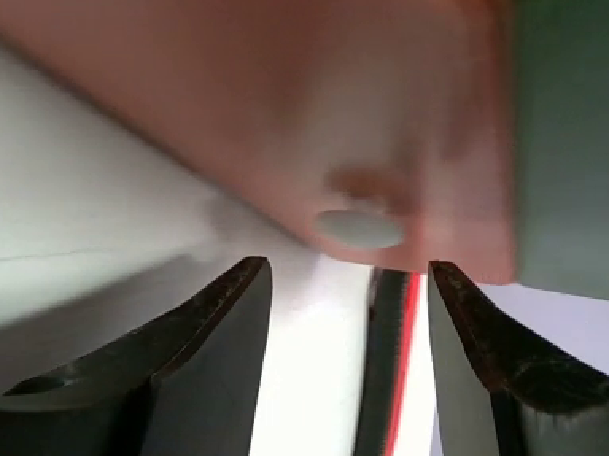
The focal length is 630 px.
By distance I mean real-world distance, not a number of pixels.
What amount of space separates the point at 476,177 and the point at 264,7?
0.055 metres

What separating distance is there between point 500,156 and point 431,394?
0.530m

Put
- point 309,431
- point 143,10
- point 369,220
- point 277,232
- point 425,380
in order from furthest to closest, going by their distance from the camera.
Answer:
1. point 425,380
2. point 309,431
3. point 277,232
4. point 369,220
5. point 143,10

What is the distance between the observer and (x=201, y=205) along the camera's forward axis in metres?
0.162

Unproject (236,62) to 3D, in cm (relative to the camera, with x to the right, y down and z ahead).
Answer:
(-0.9, -2.1, 8.1)

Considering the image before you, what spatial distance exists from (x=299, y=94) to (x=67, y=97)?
0.165 feet

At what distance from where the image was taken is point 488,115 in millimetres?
82

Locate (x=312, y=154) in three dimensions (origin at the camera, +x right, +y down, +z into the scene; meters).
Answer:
(0.002, -0.013, 0.110)

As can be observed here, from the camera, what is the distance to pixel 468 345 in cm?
9.1

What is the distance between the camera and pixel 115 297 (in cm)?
13.5

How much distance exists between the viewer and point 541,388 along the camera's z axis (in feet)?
0.233

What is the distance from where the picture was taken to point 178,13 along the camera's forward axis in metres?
0.073

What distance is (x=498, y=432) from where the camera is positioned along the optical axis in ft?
0.217

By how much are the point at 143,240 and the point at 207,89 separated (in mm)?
58

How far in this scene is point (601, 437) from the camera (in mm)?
42

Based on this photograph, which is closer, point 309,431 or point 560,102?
point 560,102

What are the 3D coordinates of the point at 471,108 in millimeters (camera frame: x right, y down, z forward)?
(22, -16, 81)

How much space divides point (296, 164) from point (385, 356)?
233 millimetres

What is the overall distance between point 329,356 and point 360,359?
0.175ft

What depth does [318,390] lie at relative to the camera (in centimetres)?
26.9

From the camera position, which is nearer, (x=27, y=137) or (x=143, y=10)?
(x=143, y=10)

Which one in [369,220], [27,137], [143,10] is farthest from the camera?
[369,220]

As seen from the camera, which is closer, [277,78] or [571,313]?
[277,78]
